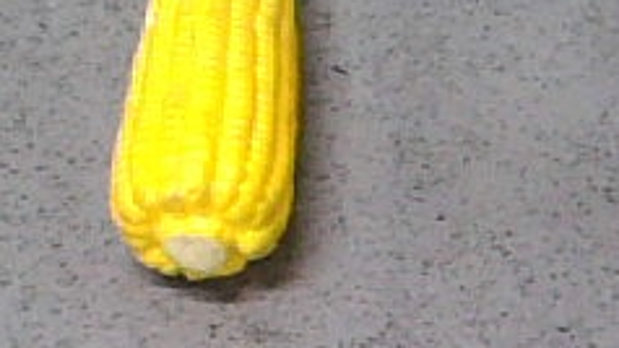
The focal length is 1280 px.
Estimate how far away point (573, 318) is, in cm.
36.6
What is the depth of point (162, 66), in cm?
37.1
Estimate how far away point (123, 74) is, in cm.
43.7
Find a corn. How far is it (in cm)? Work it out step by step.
Location: (209, 128)
Opposite edges: (133, 69), (296, 81)
Size in pixels = sqrt((296 - 133)^2 + (81 - 69)^2) = 163 px
Actual size: about 4.9 cm
Distance from the camera = focal length * actual size / size in pixels = 1280 * 4.9 / 163 = 38.5 cm
